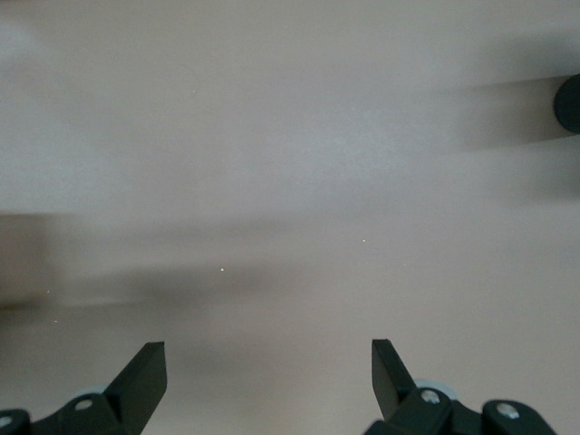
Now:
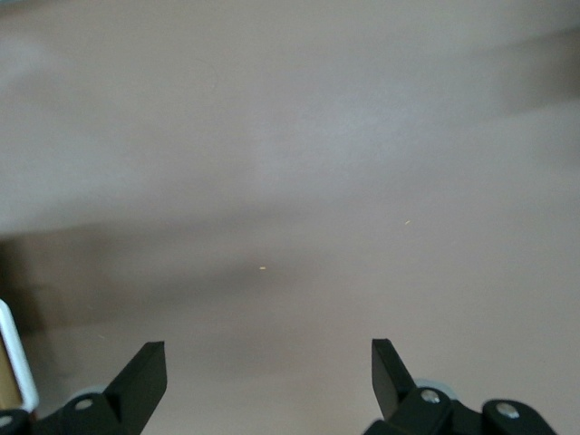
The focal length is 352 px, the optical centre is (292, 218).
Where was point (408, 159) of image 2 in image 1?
[370, 181]
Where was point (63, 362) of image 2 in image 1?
[14, 343]
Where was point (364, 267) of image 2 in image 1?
[319, 279]
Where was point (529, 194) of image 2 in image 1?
[478, 226]
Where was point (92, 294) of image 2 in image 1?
[52, 279]
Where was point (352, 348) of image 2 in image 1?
[301, 356]
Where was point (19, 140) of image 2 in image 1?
out of view
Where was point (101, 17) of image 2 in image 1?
[94, 14]
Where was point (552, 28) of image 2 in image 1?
[508, 78]
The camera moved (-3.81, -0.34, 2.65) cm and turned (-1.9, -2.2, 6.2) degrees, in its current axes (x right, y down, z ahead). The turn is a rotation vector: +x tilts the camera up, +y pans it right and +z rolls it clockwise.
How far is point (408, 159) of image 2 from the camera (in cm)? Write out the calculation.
Match in image 1: (370, 181)
Lens distortion: small
Corrected for the turn = (370, 181) rotated by (1.9, 2.2, -6.2) degrees = (379, 160)
Parallax in x = 379 - 408 = -29 px
Pixels from centre = 379 - 292 = 87 px
Depth = (focal length × move right - pixels from centre × move ahead) / parallax = (352 × (-3.81) - 87 × 2.65) / (-29) = (-1341.12 - 230.55) / (-29) = -1571.67 / (-29) = 54.2 cm
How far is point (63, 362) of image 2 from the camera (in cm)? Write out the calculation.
Match in image 1: (14, 343)
Lens distortion: small
Corrected for the turn = (14, 343) rotated by (1.9, 2.2, -6.2) degrees = (52, 354)
Parallax in x = 52 - 63 = -11 px
Pixels from centre = 52 - 292 = -240 px
Depth = (focal length × move right - pixels from centre × move ahead) / parallax = (352 × (-3.81) - (-240) × 2.65) / (-11) = (-1341.12 - (-636)) / (-11) = -705.12 / (-11) = 64.1 cm
